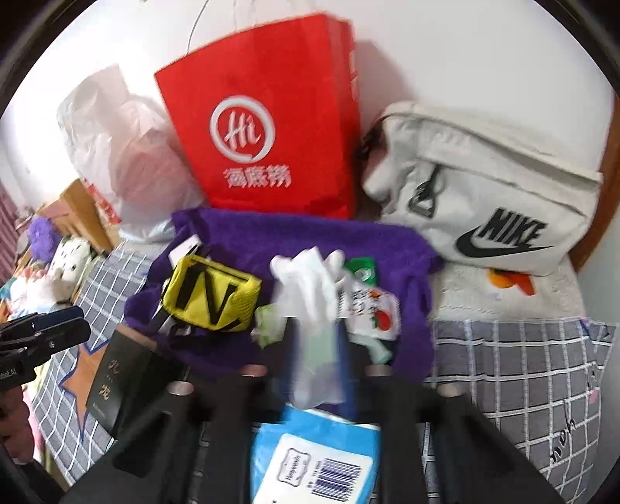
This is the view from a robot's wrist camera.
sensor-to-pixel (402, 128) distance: 20.6 centimeters
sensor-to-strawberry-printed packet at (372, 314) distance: 21.5 centimeters
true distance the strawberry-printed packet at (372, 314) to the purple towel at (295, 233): 15.0 centimeters
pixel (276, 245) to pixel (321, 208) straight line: 7.8 centimeters
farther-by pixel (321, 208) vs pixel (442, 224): 5.9 centimeters
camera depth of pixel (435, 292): 24.8 centimeters
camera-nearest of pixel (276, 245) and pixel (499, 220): pixel (499, 220)
